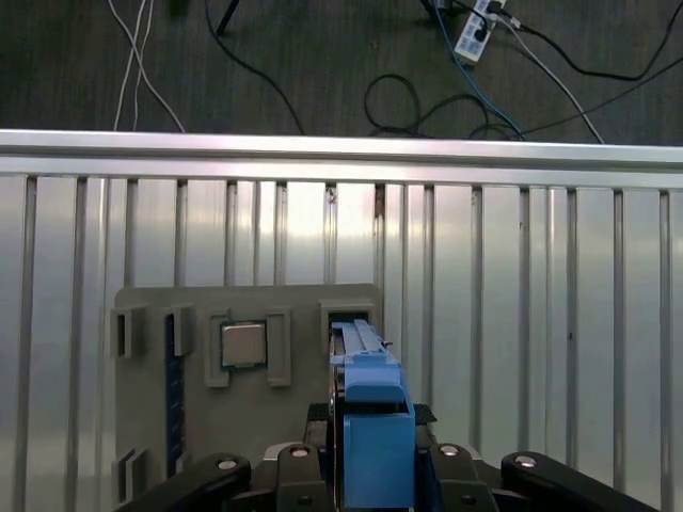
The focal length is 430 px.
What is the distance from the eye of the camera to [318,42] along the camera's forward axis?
1201 mm

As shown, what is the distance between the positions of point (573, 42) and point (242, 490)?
150.7 centimetres

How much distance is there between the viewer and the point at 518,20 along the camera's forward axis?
121.9 centimetres

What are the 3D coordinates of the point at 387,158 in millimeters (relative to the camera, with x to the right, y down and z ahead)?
(40, -84, 346)

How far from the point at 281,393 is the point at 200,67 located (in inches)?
44.87

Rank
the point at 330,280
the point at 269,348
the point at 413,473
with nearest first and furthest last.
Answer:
the point at 413,473 → the point at 269,348 → the point at 330,280

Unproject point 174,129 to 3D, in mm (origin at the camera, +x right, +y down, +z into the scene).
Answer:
(-463, -370, 1188)

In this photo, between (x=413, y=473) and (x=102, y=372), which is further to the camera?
(x=102, y=372)

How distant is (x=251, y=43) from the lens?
1198 millimetres

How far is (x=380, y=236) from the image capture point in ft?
1.15

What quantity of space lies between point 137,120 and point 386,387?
50.59 inches

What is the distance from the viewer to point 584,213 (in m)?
0.35

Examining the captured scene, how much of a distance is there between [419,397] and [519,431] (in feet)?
0.28

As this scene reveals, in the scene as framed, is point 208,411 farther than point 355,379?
Yes

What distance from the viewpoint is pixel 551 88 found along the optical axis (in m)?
1.22

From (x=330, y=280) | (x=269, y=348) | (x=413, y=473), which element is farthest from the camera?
(x=330, y=280)

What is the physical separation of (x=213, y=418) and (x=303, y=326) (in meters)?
0.10

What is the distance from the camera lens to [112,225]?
0.34 meters

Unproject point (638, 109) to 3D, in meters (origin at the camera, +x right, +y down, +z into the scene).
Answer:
(0.885, -0.447, 1.235)

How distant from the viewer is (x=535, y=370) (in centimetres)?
34.4

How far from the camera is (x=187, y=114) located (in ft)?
3.90

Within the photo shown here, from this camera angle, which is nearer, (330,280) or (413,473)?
(413,473)

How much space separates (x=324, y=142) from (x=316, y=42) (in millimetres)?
1008
